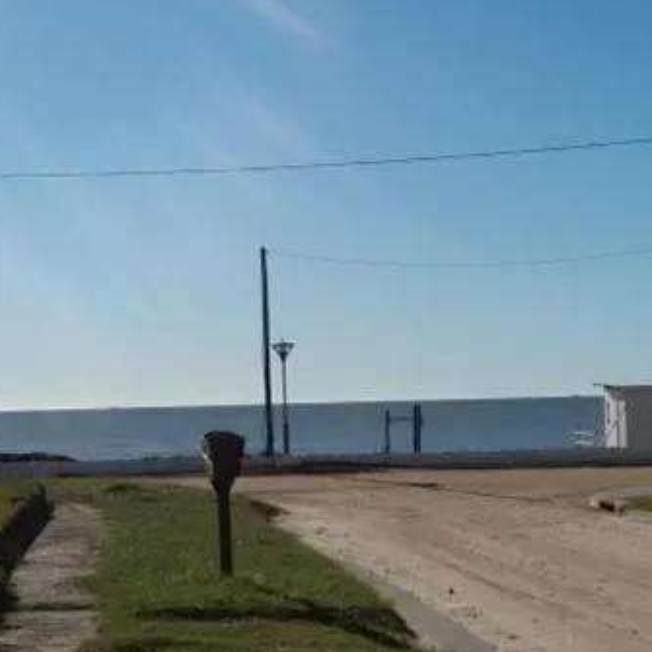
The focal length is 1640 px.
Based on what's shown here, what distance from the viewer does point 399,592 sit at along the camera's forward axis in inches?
640

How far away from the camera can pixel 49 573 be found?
1694cm

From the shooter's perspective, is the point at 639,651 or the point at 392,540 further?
the point at 392,540

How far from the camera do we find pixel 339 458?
168ft

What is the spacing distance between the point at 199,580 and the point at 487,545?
727 cm

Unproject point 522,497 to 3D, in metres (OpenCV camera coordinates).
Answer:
(4.02, 3.51, 33.50)

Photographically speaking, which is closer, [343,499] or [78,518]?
[78,518]

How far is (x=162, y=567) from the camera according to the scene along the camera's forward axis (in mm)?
16969

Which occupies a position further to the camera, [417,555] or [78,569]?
[417,555]

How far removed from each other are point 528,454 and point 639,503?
73.1 feet

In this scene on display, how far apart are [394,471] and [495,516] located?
18.6m

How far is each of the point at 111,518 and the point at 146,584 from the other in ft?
34.6

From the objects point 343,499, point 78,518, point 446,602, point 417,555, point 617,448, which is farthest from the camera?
point 617,448

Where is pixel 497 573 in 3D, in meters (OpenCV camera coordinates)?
(1.93, 2.78, 18.39)

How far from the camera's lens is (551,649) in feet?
40.8

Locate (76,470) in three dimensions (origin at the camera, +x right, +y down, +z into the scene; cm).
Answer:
(-725, 420, 4797)

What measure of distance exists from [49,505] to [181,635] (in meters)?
17.4

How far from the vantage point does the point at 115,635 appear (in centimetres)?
1199

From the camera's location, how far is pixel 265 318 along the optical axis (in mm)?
55431

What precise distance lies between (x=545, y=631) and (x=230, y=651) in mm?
3232

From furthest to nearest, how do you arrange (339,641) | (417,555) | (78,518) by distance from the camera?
(78,518)
(417,555)
(339,641)

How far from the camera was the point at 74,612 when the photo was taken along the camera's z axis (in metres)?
13.6

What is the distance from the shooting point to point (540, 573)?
59.9 feet
